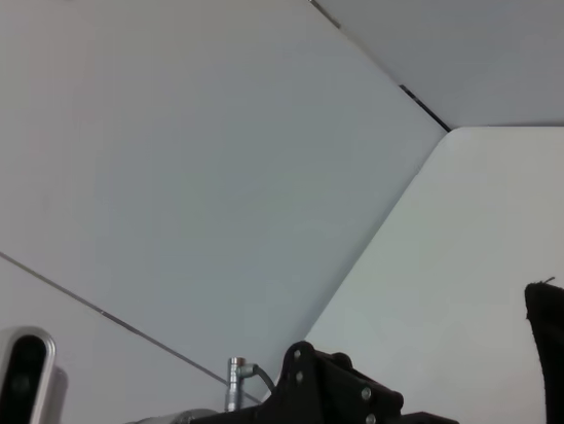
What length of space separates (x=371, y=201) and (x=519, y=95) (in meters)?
0.219

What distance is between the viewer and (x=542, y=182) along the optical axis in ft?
1.854

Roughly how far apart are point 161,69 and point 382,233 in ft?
1.015

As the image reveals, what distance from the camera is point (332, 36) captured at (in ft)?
2.313

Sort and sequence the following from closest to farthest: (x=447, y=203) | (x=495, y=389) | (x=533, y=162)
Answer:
1. (x=495, y=389)
2. (x=533, y=162)
3. (x=447, y=203)

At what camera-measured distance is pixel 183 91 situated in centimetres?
65.8

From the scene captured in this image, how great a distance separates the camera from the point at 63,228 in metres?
0.636

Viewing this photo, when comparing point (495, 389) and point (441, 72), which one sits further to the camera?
point (441, 72)

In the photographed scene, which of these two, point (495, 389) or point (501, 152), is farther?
point (501, 152)

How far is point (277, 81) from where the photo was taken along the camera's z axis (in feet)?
2.269

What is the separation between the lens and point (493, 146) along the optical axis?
66.3 cm

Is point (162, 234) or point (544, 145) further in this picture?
point (162, 234)

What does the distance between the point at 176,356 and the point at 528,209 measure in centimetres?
40.2

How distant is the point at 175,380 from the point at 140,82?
326mm

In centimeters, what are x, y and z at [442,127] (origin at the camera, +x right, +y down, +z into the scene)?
(19.9, -10.5, 77.0)

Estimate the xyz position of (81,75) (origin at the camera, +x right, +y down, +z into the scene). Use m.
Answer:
(-0.196, -0.133, 0.622)

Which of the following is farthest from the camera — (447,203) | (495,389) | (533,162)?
(447,203)

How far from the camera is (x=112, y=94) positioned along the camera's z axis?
63.4cm

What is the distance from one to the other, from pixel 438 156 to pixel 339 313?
221 millimetres

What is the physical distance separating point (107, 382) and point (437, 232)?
1.267 feet

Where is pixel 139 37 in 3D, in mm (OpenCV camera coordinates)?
(-143, -174, 635)

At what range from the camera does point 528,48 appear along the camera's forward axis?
1.716 ft

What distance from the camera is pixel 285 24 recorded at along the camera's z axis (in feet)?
2.245
